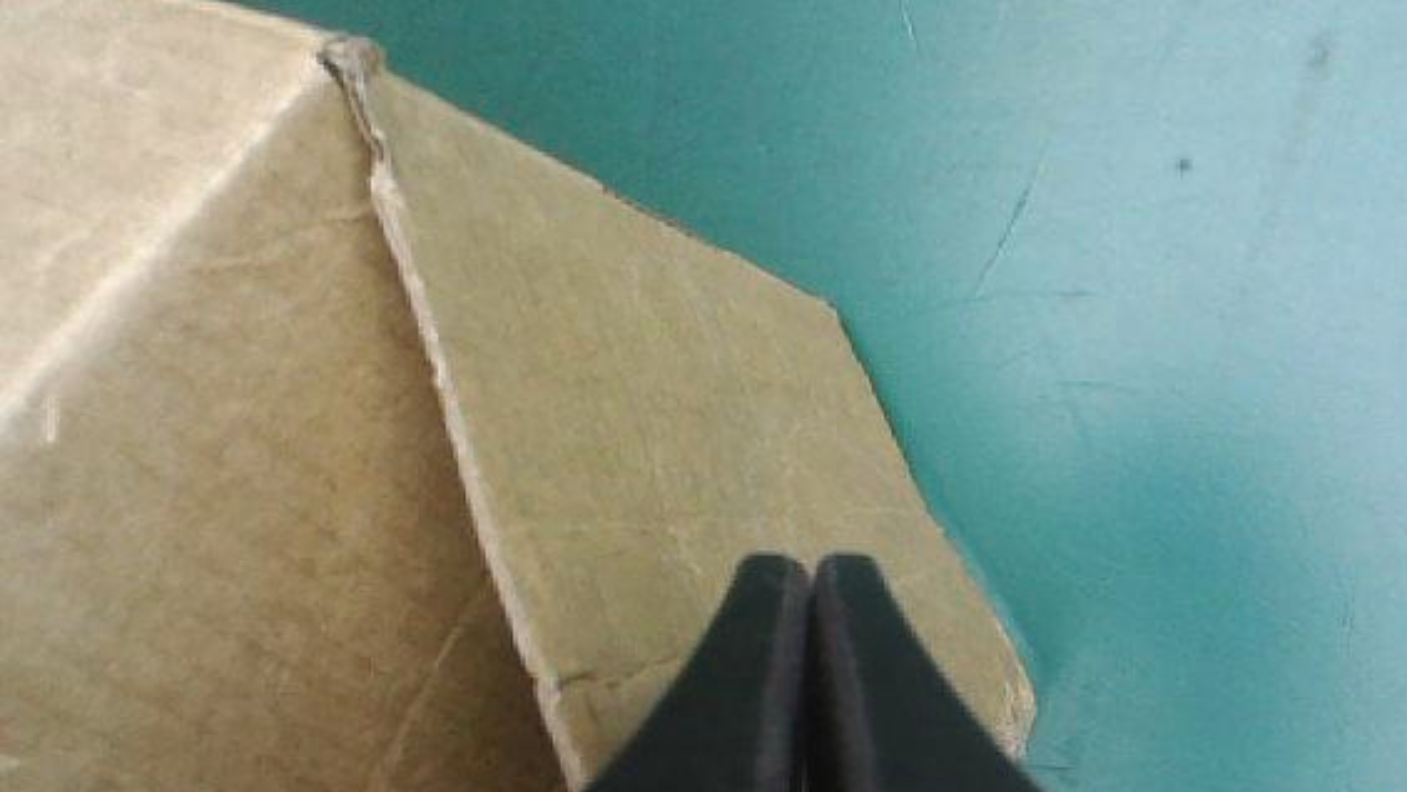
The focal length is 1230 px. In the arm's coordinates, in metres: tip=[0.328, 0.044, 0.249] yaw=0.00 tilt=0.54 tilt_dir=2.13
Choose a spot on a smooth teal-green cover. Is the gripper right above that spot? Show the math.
Smooth teal-green cover: at (1159, 105)
Going straight down, the gripper lands at: (1021, 526)
Gap right in the picture: about 0.032 m
Gap up in the picture: about 0.096 m
Picture right, in the arm's axes = (cos(yaw), sin(yaw)) = (cos(0.00), sin(0.00)) = (1.000, 0.000)
Picture up, in the arm's axes = (-sin(yaw), cos(yaw)) = (0.000, 1.000)
Move = gap right * picture right + gap up * picture up = 0.032 * (1.000, 0.000) + 0.096 * (0.000, 1.000) = (0.032, 0.096) m
New position = tip + move = (0.328, 0.044) + (0.032, 0.096) = (0.360, 0.140) m
Length of the move = sqrt(0.032^2 + 0.096^2) = 0.101 m
Lined up (within 0.02 m)? 0.101 >= 0.02, so no
